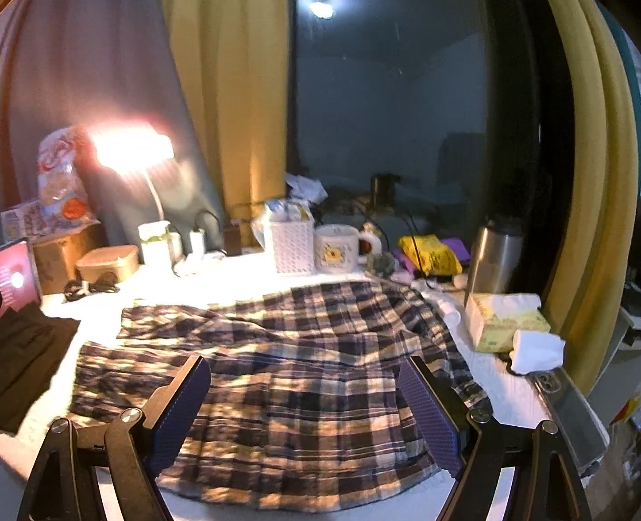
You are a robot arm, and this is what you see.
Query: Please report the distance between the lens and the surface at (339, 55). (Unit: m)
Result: about 0.580 m
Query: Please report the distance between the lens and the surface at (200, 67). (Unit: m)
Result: about 0.424 m
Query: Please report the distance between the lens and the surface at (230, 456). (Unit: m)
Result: about 0.175 m
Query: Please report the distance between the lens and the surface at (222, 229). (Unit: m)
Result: about 0.575 m
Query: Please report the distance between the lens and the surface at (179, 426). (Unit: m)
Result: about 0.068 m
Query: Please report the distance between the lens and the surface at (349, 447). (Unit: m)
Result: about 0.195 m
